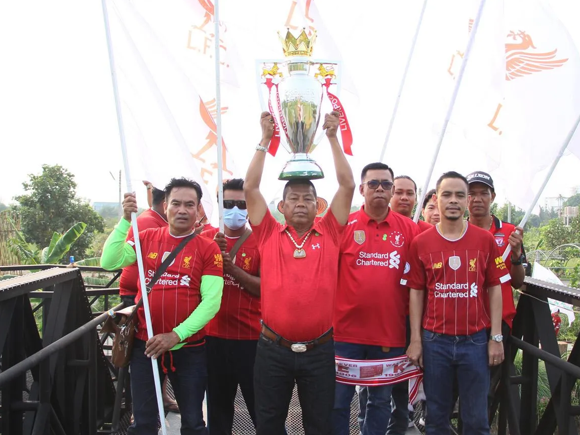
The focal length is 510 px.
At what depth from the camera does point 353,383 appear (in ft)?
10.4

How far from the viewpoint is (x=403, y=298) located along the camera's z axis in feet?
10.9

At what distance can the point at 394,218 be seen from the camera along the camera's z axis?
3.52 m

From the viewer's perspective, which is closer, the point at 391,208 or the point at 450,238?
the point at 450,238

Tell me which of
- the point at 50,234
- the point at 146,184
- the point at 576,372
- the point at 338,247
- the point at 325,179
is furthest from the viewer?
the point at 50,234

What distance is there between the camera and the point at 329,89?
3465mm

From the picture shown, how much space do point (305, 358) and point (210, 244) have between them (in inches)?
37.9

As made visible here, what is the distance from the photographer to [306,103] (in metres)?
3.23

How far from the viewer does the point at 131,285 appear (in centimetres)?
382

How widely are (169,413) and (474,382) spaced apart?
9.48ft

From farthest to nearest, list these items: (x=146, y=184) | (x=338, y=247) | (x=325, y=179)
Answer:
1. (x=325, y=179)
2. (x=146, y=184)
3. (x=338, y=247)

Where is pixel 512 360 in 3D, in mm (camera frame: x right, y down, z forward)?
(1549, 996, 3450)

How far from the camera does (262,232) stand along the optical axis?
10.2ft

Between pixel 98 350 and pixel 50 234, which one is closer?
pixel 98 350

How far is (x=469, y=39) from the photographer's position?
3519 mm

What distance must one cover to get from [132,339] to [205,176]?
213 centimetres

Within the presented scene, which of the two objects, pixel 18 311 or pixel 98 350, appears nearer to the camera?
pixel 18 311

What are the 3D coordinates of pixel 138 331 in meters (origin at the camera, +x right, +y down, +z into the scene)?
(-0.93, 0.71, 3.17)

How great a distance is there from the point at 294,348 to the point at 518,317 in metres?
1.71

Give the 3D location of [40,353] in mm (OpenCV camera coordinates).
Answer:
(-1336, 728, 2785)

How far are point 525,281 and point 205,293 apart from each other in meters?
2.16

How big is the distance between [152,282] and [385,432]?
177 cm

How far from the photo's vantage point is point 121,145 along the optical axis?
325cm
